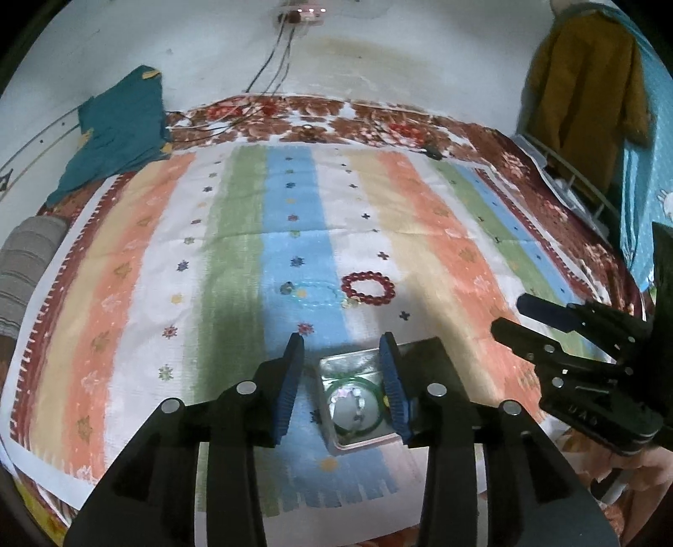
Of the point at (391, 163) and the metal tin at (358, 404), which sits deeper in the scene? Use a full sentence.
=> Comparing how far the point at (391, 163) and the metal tin at (358, 404) are from the camera, the farther is the point at (391, 163).
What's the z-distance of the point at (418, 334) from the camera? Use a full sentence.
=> The point at (418, 334) sits 346 mm from the camera.
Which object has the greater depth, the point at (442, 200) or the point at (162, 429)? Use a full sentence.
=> Measured from the camera, the farther of the point at (442, 200) and the point at (162, 429) is the point at (442, 200).
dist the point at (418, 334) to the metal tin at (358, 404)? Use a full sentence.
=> The point at (418, 334) and the metal tin at (358, 404) are 134 mm apart.
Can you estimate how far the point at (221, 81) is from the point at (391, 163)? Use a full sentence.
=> The estimated distance from the point at (221, 81) to the point at (391, 163) is 736 mm.
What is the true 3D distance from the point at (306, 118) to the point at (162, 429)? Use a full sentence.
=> Measured in 3D, the distance from the point at (306, 118) to the point at (162, 429) is 966 mm.
